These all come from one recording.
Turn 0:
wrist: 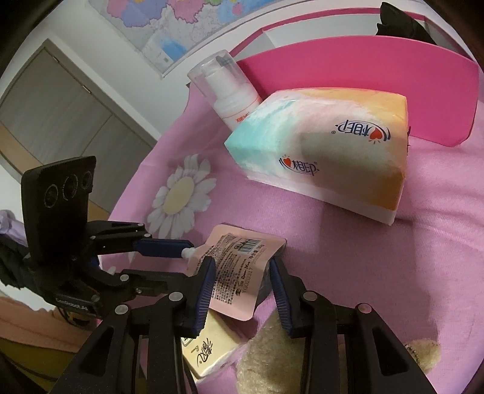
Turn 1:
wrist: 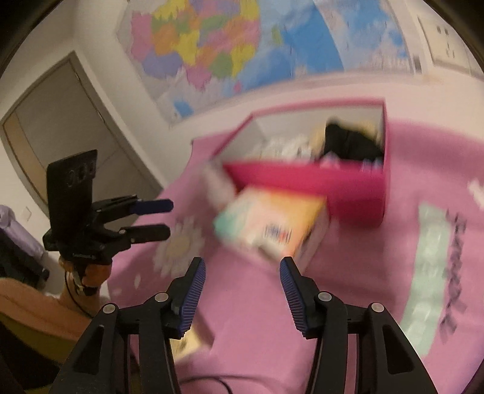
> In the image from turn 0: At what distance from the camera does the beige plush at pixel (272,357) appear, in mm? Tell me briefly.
Roughly 66 mm.
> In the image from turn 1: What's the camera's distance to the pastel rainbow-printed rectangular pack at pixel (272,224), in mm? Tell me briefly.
Roughly 204 mm.
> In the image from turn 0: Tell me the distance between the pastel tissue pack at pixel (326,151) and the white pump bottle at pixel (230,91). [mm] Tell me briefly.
Roughly 105 mm.
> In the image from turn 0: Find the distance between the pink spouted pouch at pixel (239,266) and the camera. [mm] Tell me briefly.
About 120 mm from the camera.
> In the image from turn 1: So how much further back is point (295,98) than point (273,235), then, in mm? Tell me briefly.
Close to 145 mm.
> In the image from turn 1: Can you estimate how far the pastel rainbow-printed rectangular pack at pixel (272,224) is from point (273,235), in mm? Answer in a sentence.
The distance is about 14 mm.
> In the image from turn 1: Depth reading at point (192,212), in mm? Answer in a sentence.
I'd say 413 mm.
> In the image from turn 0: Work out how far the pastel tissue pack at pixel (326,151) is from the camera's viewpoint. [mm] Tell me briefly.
Depth: 84 mm.
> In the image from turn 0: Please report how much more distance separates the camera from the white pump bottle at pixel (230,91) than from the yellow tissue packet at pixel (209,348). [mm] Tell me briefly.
Around 41 mm deeper.
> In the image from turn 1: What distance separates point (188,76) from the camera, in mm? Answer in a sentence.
The depth is 454 mm.
